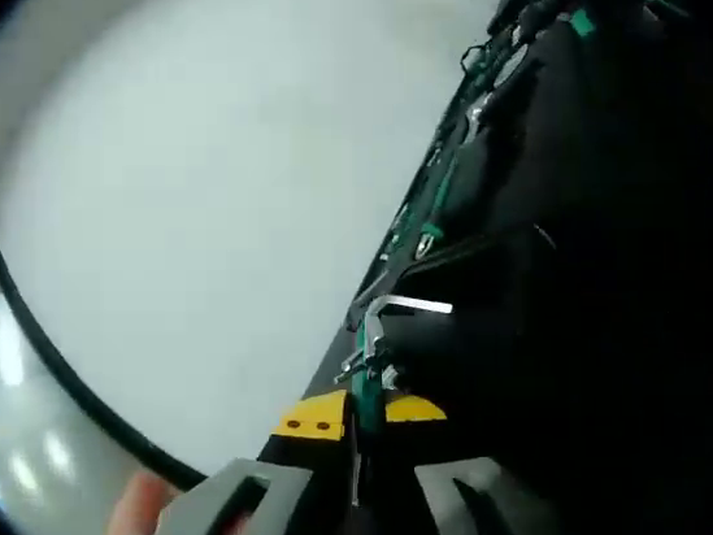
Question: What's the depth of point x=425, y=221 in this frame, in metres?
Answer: Approx. 0.200 metres.

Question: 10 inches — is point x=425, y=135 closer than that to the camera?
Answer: No.

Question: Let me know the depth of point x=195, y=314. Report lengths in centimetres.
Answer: Approx. 47.3 centimetres.

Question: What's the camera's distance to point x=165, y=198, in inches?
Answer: Approx. 19.2 inches.

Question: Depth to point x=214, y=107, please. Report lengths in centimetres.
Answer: Approx. 53.6 centimetres.

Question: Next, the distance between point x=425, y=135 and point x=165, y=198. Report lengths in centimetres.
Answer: Approx. 65.0 centimetres.

